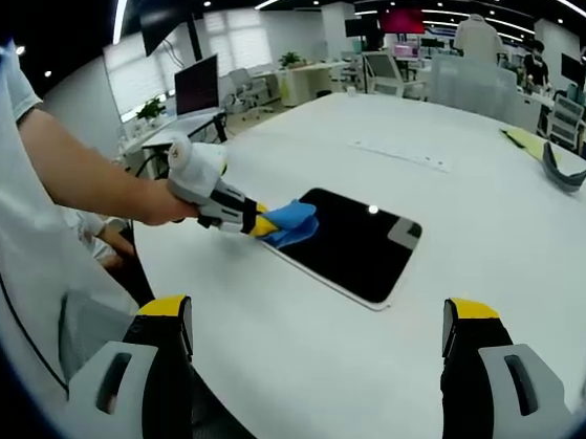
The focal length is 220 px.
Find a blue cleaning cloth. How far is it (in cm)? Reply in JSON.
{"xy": [296, 220], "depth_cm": 34.7}
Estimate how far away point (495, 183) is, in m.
0.359
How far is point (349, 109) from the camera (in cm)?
85.9
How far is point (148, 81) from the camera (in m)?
2.882
